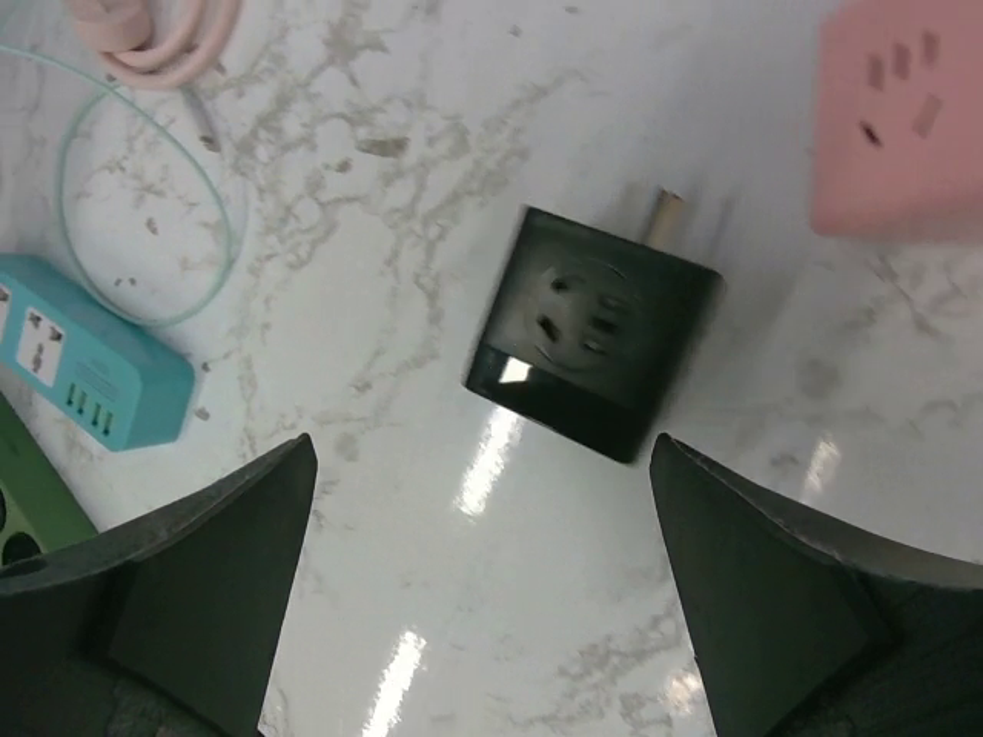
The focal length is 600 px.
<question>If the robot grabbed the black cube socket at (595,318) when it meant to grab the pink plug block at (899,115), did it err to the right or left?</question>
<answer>left</answer>
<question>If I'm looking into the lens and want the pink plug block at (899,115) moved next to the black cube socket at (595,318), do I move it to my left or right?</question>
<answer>right</answer>
